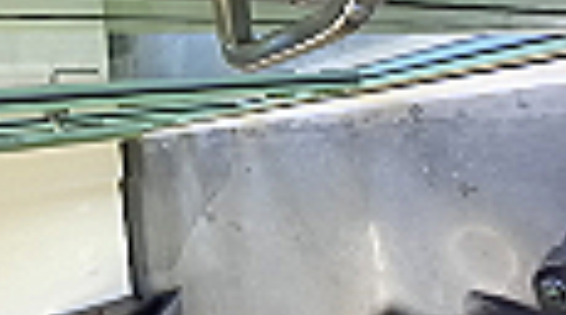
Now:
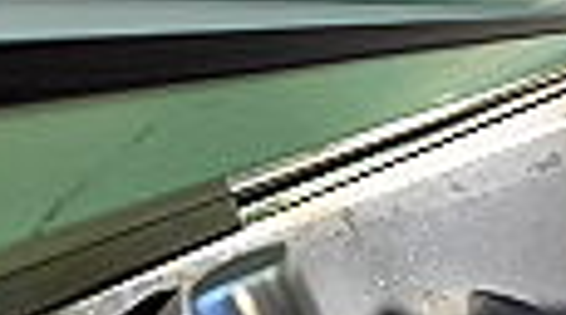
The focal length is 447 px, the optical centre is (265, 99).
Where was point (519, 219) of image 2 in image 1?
out of view
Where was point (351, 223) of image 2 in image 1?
[416, 117]
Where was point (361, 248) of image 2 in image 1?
[418, 139]
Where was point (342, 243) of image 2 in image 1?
[402, 131]
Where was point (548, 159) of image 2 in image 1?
out of view
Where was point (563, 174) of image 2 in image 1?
out of view
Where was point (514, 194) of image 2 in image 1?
out of view
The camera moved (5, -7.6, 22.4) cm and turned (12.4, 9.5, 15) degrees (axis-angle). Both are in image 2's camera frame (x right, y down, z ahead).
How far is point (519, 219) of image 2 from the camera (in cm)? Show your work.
Same point in image 1: out of view, so can't triangulate
Depth ≈ 91.7 cm
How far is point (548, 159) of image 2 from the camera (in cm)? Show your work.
Same point in image 1: out of view, so can't triangulate
Depth ≈ 86.2 cm
